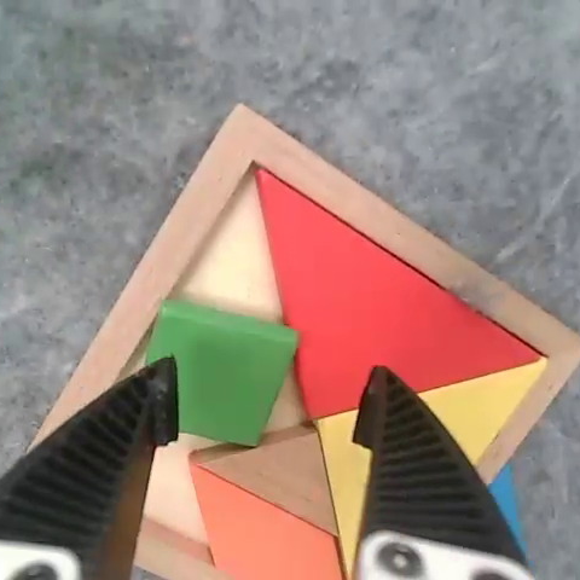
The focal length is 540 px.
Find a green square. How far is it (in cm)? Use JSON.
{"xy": [224, 367], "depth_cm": 14.0}
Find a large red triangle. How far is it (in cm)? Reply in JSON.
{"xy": [375, 301], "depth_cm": 14.4}
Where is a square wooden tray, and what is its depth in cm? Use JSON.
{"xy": [180, 224], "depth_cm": 13.8}
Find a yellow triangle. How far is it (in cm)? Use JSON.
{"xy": [459, 417], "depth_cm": 15.4}
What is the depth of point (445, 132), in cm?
14.7
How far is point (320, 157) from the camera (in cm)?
13.6
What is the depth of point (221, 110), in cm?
14.0
